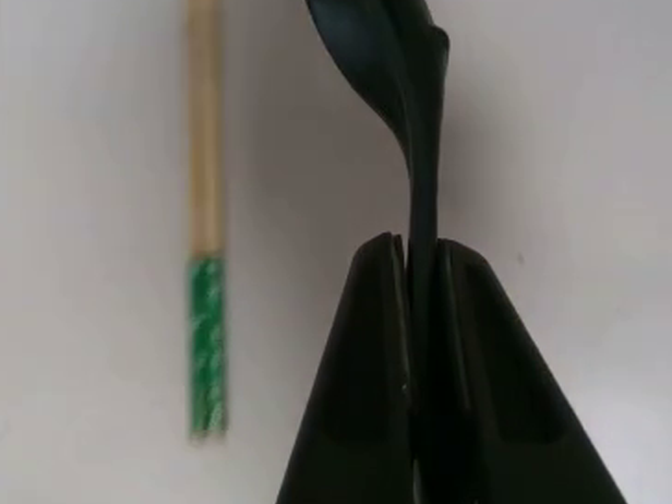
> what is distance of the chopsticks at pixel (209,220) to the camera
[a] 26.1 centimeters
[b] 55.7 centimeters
a
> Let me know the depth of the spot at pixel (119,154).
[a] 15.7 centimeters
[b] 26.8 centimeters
b
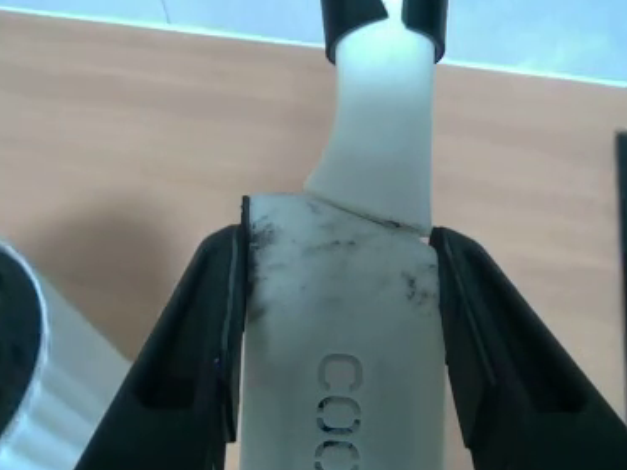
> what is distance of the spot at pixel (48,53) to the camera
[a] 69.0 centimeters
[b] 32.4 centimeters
a
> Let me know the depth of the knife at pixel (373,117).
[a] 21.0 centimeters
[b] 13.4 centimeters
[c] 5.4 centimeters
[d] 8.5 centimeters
b
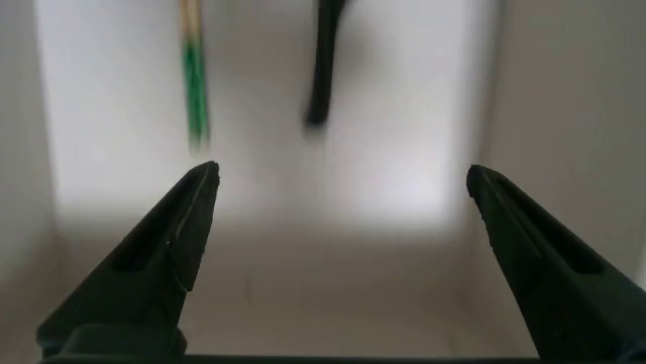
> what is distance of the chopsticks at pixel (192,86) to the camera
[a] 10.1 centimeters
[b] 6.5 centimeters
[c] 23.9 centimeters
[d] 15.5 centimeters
c
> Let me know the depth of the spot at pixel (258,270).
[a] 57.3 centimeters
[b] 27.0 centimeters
b
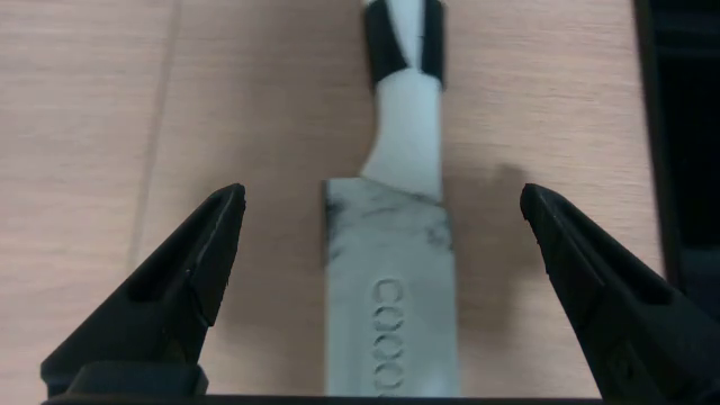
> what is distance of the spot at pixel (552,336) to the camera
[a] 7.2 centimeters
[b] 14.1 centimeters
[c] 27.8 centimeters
b
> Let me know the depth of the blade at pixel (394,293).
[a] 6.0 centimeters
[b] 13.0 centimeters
b
